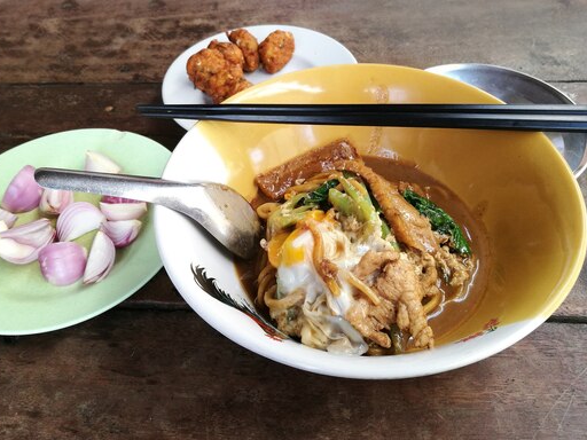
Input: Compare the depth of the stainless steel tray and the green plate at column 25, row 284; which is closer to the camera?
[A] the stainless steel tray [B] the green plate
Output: B
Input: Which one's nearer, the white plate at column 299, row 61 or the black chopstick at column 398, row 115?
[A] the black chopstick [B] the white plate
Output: A
